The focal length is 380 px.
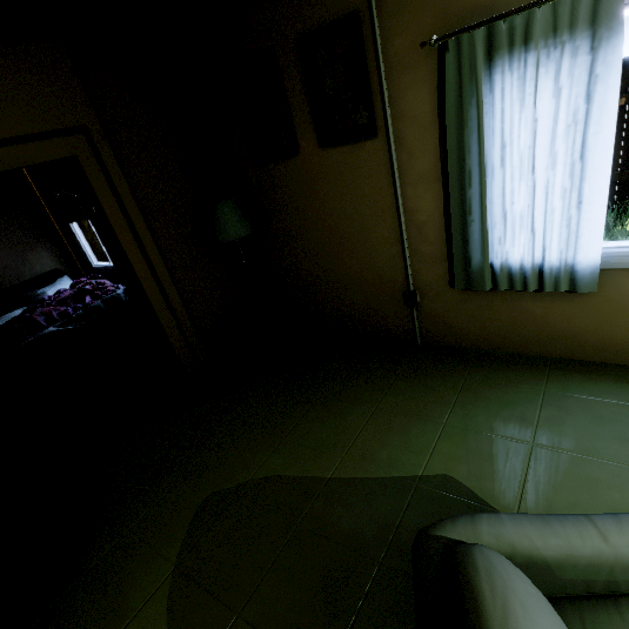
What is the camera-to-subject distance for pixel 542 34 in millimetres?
1967

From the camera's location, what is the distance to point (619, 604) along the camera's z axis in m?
1.05

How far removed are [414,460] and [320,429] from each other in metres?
0.71

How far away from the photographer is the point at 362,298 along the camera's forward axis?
346cm

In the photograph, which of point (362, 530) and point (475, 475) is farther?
point (475, 475)

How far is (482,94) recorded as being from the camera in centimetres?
222

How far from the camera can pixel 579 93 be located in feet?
6.55

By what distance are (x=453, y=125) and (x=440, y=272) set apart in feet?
3.30

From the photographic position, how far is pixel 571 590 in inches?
43.5

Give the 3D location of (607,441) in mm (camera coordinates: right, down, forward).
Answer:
(1611, 704, 2046)

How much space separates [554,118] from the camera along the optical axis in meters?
2.08

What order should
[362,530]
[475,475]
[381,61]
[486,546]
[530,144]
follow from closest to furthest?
[486,546], [362,530], [475,475], [530,144], [381,61]

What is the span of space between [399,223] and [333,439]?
167cm

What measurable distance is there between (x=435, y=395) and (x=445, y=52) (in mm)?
2142

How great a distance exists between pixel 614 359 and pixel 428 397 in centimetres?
124

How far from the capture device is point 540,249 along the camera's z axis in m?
2.43

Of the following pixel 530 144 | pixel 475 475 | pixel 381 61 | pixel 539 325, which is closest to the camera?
pixel 475 475

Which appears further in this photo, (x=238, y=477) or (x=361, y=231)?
(x=361, y=231)

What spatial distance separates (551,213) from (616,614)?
2000mm

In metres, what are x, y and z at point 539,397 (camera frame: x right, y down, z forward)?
(1.47, 0.55, 2.44)

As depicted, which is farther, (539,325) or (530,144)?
(539,325)

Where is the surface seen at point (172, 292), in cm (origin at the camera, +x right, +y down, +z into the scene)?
(-129, -19, 342)

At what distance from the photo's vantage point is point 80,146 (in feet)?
9.09
